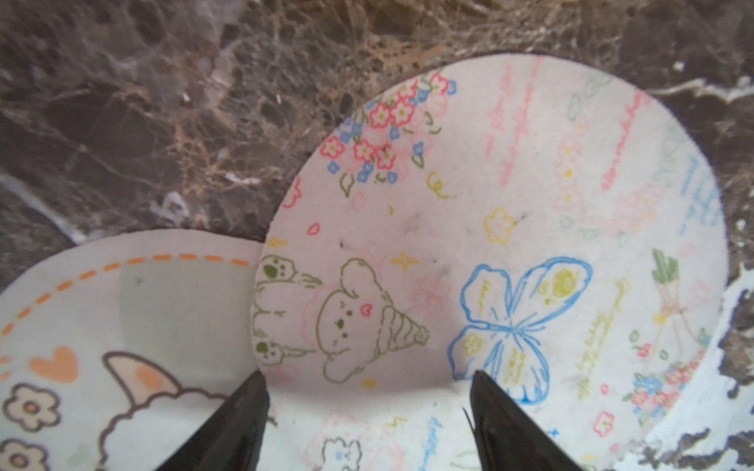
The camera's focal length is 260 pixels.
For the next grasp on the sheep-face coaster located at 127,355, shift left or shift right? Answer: left
